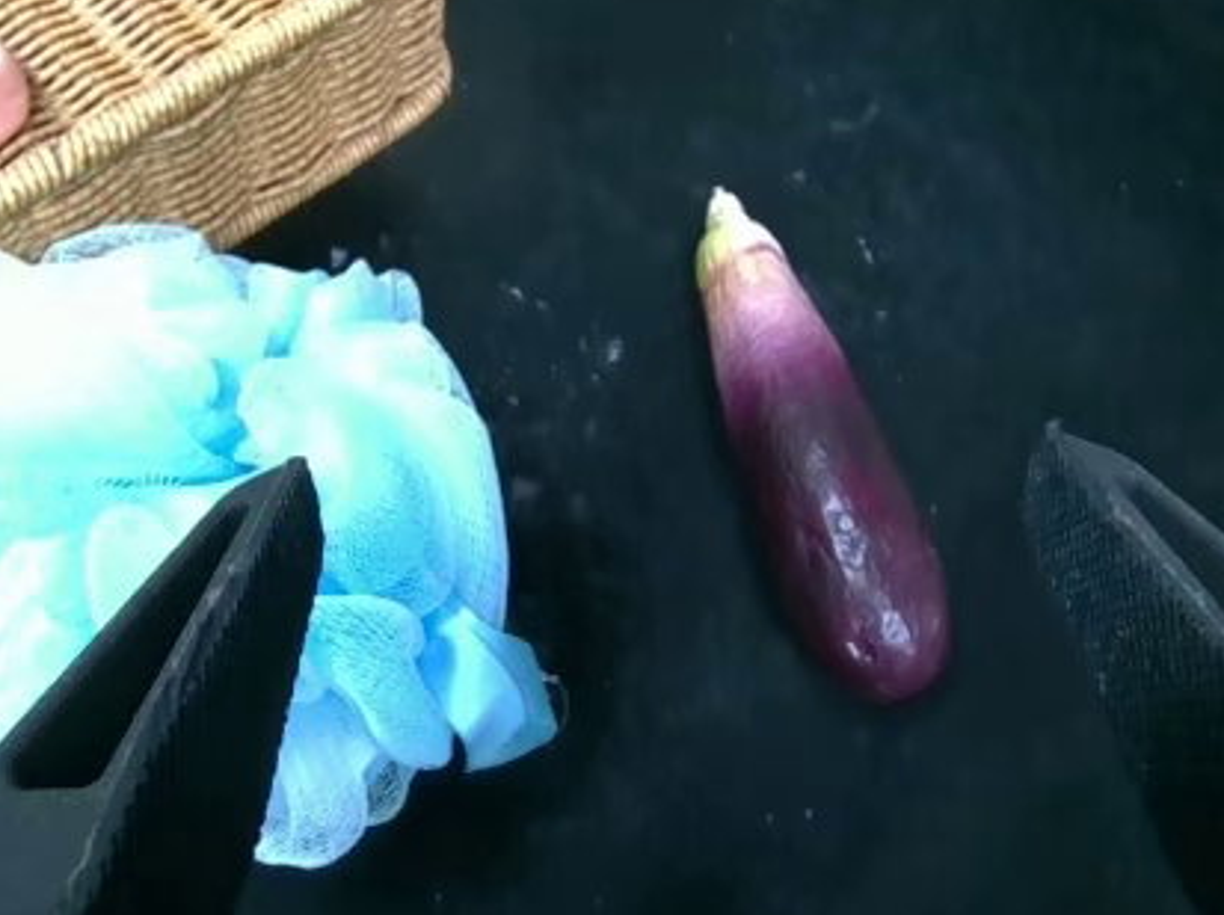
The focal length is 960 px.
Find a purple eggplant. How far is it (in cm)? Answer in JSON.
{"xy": [855, 555], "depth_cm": 25.1}
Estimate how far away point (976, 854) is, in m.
0.259
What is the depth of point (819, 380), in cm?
26.9
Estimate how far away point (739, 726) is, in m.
0.263
